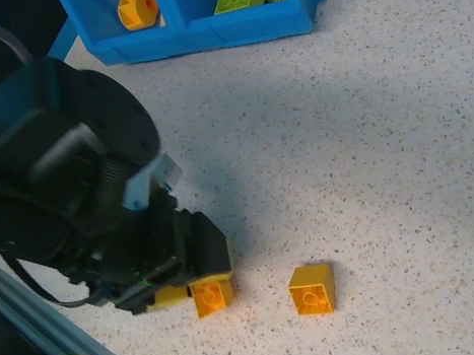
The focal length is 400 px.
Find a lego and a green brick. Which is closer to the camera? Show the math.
Lego: at (311, 285), depth ≈ 32.1 cm
Green brick: at (231, 0), depth ≈ 45.1 cm
Compare the depths: 32.1 < 45.1
Answer: lego
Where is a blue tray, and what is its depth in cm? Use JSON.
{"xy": [191, 30], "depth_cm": 44.2}
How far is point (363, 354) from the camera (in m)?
0.320
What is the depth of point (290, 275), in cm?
36.6
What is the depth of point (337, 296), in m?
0.342
